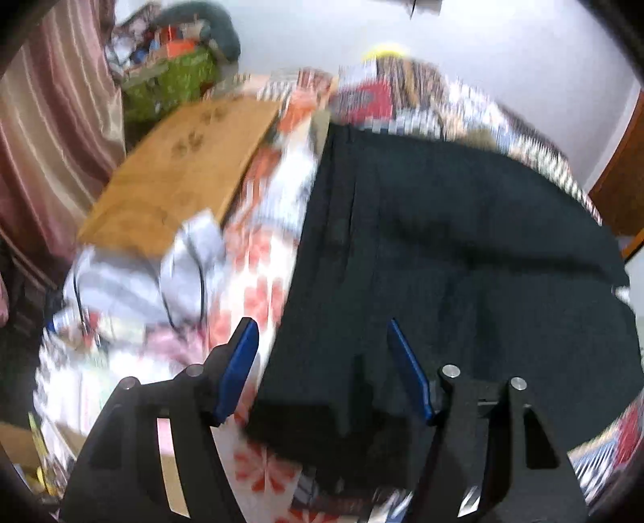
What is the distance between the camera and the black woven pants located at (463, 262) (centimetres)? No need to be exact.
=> Roughly 20 centimetres.
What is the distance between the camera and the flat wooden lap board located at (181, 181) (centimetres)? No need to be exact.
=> Its depth is about 38 centimetres.
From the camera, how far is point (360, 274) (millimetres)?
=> Its depth is about 195 millimetres.
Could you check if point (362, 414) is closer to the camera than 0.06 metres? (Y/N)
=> N
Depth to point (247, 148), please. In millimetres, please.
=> That's 434 millimetres.
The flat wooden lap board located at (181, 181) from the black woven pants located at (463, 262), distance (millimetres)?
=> It's about 443 millimetres.
